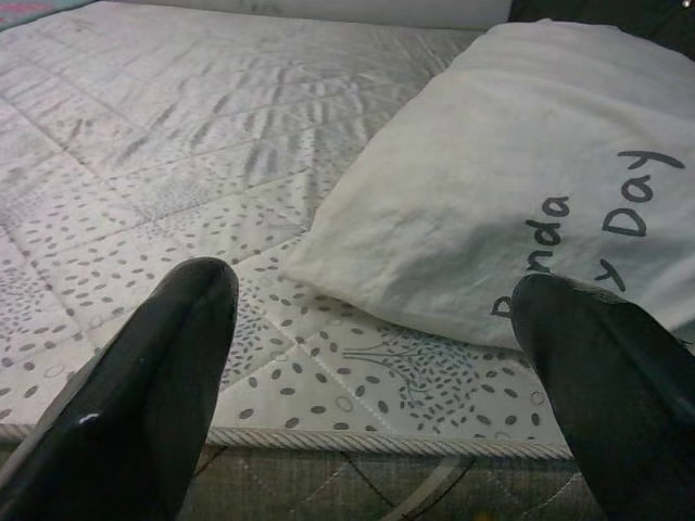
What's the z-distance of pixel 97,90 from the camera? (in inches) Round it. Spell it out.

Twenty-six inches.

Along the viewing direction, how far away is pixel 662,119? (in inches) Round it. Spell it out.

Eleven inches.

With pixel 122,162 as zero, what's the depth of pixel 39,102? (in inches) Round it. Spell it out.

Five inches.

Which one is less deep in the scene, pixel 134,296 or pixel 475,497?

Pixel 475,497.

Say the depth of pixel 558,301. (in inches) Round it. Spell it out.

Three inches.

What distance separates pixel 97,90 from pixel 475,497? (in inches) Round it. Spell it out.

Twenty-nine inches.

